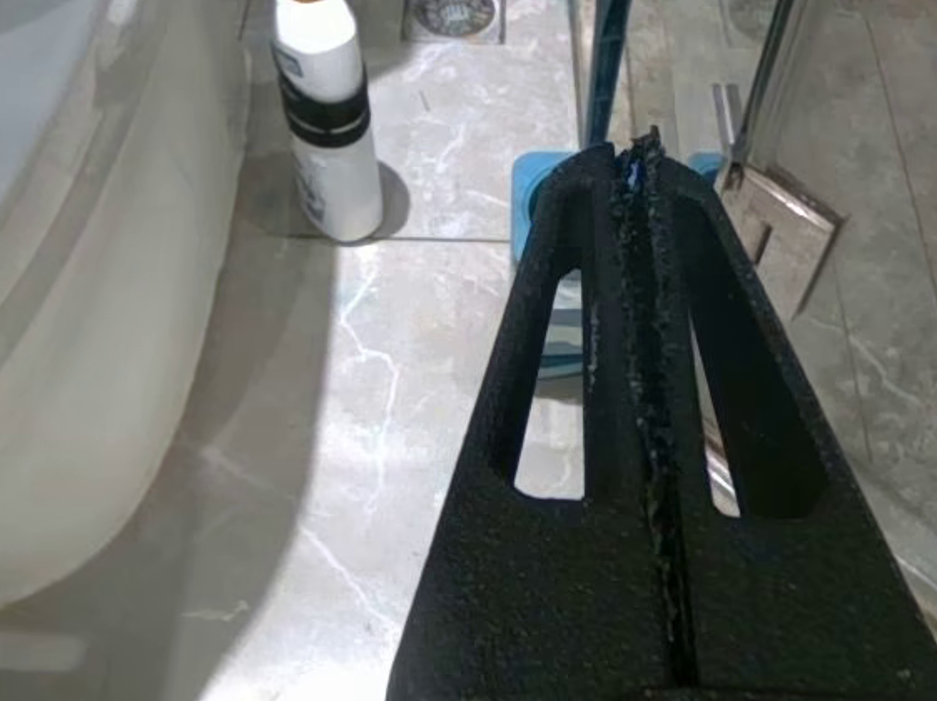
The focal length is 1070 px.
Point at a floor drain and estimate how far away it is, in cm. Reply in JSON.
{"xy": [451, 10], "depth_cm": 106.5}
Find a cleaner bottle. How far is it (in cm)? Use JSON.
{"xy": [318, 27], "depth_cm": 72.7}
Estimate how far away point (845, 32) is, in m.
0.447
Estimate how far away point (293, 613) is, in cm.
71.7
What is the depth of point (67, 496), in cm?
66.6
